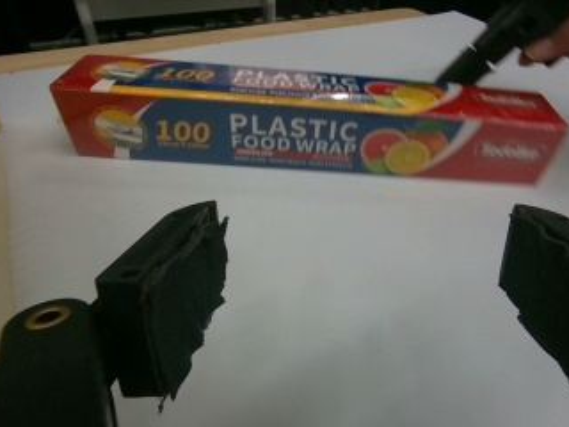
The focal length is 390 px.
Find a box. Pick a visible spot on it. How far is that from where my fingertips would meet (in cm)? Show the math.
Where the fingertips would meet: at (360, 239), depth ≈ 11.4 cm
Box: at (148, 109), depth ≈ 25.4 cm
Ahead = object depth - fingertip depth = 25.4 - 11.4 = 14.0 cm
Right of the fingertips ≈ -12.8 cm
Down from the fingertips ≈ -7.6 cm
Distance = sqrt(ahead^2 + right^2 + down^2) = sqrt(14.0^2 + (-12.8)^2 + (-7.6)^2) = 20.4 cm
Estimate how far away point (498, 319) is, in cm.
20.6
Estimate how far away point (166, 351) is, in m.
0.069
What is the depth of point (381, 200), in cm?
26.9
